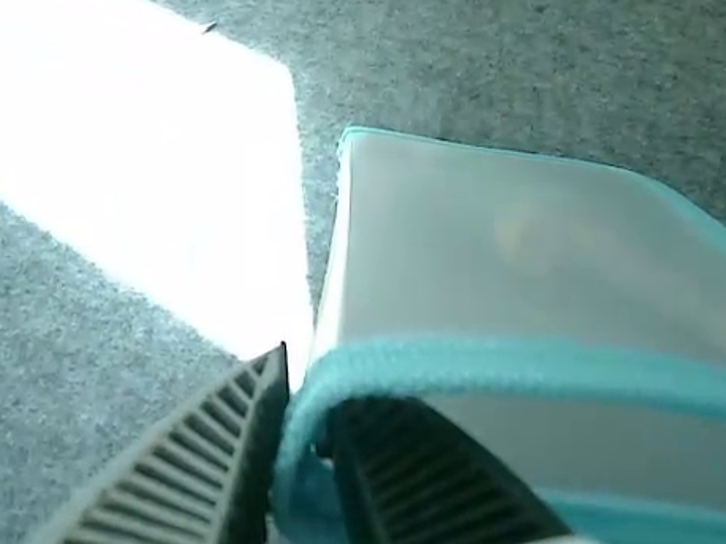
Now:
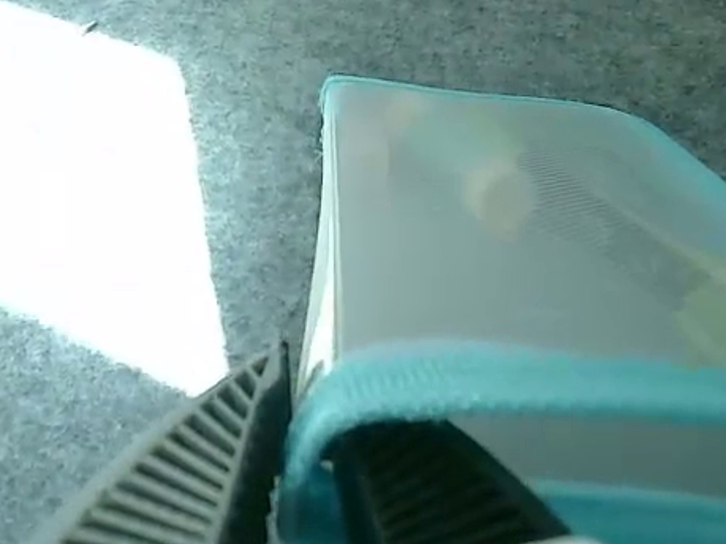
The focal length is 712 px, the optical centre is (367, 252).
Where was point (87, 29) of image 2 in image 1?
[207, 28]
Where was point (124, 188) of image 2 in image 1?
[230, 185]
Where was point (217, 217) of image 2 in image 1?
[316, 222]
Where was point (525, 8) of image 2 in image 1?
[626, 53]
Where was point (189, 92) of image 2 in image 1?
[297, 99]
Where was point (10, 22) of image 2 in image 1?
[136, 15]
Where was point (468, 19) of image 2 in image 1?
[570, 58]
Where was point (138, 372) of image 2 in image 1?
[232, 359]
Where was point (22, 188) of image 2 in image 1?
[138, 174]
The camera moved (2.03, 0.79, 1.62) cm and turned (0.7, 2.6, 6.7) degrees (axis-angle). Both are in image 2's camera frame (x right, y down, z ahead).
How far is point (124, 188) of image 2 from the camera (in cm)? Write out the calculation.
In image 1: (230, 185)
Lens distortion: small
Without the rotation = (230, 185) rotated by (-0.7, -2.6, -6.7) degrees = (190, 212)
Disparity in x = 190 - 124 = 66 px
Pixels from centre = 190 - 367 = -177 px
Depth = (focal length * move right - pixels from centre * move ahead) / disparity = (712 * 2.03 - (-177) * 1.62) / 66 = (1445.36 - (-286.74)) / 66 = 1732.1 / 66 = 26.2 cm
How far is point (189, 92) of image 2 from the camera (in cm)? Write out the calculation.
In image 1: (297, 99)
Lens distortion: small
Without the rotation = (297, 99) rotated by (-0.7, -2.6, -6.7) degrees = (248, 118)
Disparity in x = 248 - 189 = 59 px
Pixels from centre = 248 - 367 = -119 px
Depth = (focal length * move right - pixels from centre * move ahead) / disparity = (712 * 2.03 - (-119) * 1.62) / 59 = (1445.36 - (-192.78)) / 59 = 1638.14 / 59 = 27.8 cm
